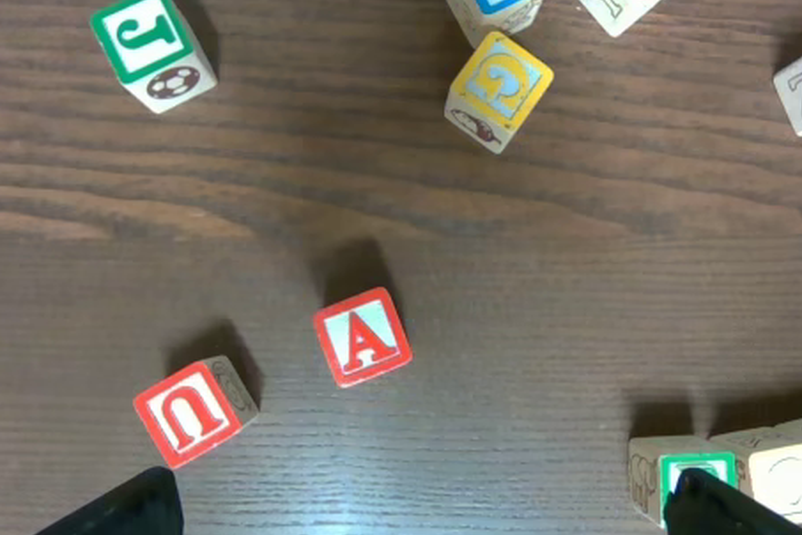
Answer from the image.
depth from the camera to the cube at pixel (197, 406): 0.211 m
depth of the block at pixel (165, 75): 0.220 m
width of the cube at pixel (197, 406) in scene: 0.038 m
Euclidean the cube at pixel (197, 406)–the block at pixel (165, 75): 0.127 m
